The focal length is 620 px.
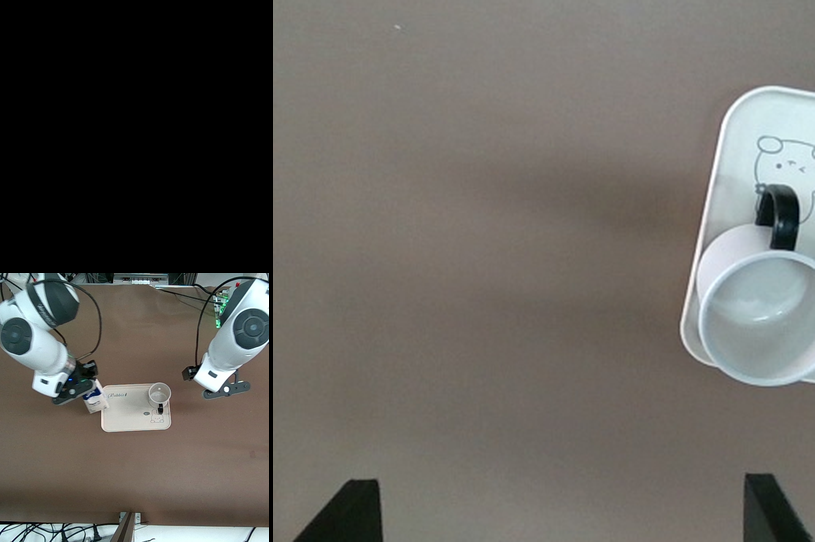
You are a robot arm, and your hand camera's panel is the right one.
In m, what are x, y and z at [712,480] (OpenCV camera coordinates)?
(0.148, 0.184, 0.532)

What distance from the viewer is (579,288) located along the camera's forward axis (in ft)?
1.607

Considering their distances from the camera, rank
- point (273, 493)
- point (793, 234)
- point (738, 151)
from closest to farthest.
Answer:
point (793, 234)
point (738, 151)
point (273, 493)

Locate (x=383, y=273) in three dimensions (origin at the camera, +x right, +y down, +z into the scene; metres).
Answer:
(-0.128, 0.002, 0.510)

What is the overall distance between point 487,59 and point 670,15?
0.436 feet

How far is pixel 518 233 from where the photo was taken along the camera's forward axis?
48.1 cm

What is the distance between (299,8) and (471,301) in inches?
9.70

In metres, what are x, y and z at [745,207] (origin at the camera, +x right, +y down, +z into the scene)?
(0.151, -0.048, 0.447)

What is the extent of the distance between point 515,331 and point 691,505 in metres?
0.226

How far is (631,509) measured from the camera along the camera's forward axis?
55.4cm

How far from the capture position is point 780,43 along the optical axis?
0.406 metres

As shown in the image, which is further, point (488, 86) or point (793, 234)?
point (488, 86)

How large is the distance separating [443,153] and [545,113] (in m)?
0.083

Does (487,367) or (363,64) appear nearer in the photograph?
(363,64)

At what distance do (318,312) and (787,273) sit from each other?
381 millimetres

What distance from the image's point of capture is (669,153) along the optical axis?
0.443m

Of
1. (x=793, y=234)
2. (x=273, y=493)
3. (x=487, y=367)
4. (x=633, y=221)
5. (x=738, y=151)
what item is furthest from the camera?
(x=273, y=493)

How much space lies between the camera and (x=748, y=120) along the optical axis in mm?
424

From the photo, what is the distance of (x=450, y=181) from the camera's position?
0.475 meters

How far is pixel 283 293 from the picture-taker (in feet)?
1.734

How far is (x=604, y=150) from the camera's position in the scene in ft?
1.475

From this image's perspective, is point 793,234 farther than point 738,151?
No

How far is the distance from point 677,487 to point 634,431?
0.225 ft
